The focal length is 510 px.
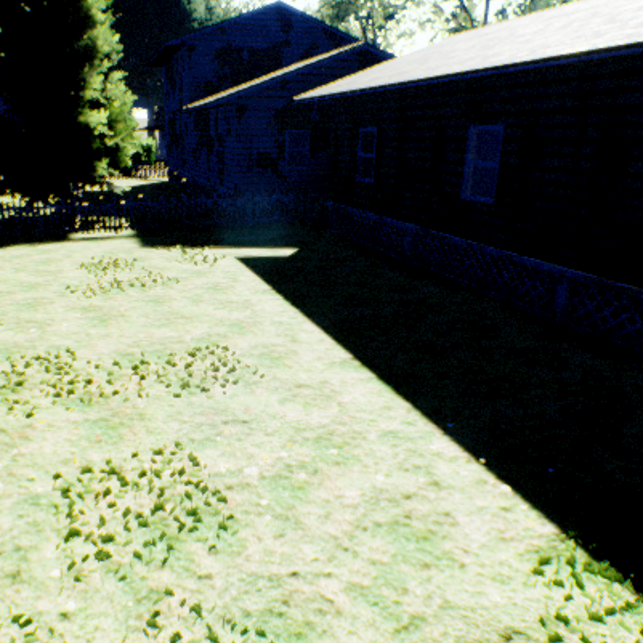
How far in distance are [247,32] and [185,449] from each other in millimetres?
28064

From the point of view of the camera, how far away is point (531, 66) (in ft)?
27.9

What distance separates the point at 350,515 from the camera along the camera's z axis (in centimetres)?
502

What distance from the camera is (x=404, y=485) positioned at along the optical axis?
5.52 metres

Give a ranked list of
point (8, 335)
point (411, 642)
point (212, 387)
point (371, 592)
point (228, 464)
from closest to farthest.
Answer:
point (411, 642), point (371, 592), point (228, 464), point (212, 387), point (8, 335)

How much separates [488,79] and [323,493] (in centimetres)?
948

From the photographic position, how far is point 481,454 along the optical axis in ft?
20.2

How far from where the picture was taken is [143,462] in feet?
17.9

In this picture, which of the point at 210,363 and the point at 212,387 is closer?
the point at 212,387

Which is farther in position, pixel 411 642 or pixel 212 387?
pixel 212 387

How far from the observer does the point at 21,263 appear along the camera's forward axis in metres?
13.2

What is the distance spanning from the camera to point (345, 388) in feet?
24.3

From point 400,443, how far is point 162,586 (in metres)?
3.14

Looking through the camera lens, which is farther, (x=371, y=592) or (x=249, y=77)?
(x=249, y=77)

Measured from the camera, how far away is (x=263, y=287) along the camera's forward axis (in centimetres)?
1190

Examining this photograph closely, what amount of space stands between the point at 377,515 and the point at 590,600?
5.55 feet

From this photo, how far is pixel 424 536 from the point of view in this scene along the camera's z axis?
4.86m

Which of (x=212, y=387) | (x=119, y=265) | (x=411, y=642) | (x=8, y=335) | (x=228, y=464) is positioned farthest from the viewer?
(x=119, y=265)

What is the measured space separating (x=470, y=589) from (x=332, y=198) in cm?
1525

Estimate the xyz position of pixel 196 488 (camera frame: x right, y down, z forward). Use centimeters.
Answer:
(-130, 170, 517)

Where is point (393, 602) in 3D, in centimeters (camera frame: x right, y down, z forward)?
(52, 216, 417)

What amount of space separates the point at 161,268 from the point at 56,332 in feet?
15.7

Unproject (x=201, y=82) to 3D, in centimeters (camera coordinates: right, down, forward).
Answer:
(-677, -1330, 2737)
